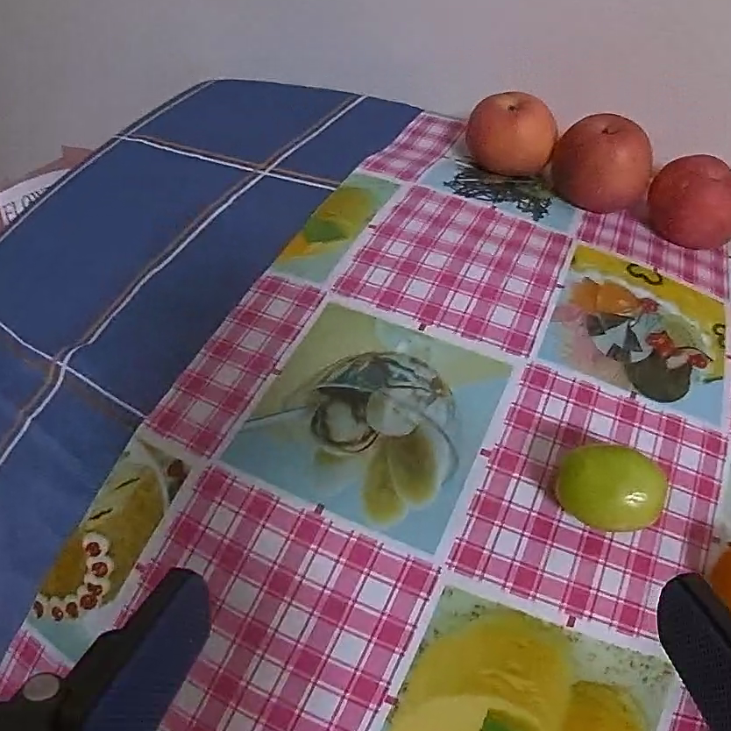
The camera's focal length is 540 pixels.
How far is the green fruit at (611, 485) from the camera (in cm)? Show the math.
Actual size ≈ 3.7 cm
Edges: (604, 529), (618, 445)
Size in pixels = √((618 - 604)² + (529 - 445)²) = 85 px
Distance = focal length · actual size / size in pixels = 540 · 3.7 / 85 = 23.5 cm
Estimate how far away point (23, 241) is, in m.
0.333
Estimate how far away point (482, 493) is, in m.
0.248
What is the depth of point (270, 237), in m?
0.335
